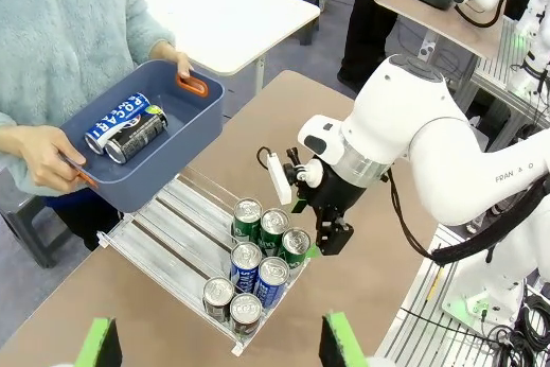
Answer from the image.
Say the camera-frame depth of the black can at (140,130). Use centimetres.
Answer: 64.7
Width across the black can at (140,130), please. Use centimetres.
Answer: 5.1
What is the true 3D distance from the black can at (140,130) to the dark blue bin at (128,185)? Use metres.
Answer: 0.123
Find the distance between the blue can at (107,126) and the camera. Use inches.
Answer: 25.8
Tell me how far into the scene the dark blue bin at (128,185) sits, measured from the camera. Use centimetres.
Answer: 57.3
